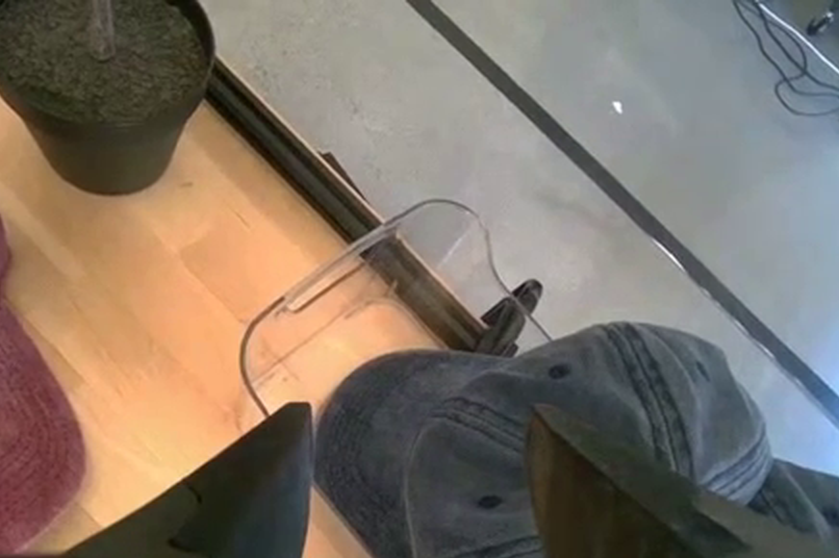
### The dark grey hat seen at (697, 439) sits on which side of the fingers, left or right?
right

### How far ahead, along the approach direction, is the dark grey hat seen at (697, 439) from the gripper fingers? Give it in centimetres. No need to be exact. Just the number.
11

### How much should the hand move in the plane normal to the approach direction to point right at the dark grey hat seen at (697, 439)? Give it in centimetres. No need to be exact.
12 to the right and 6 down

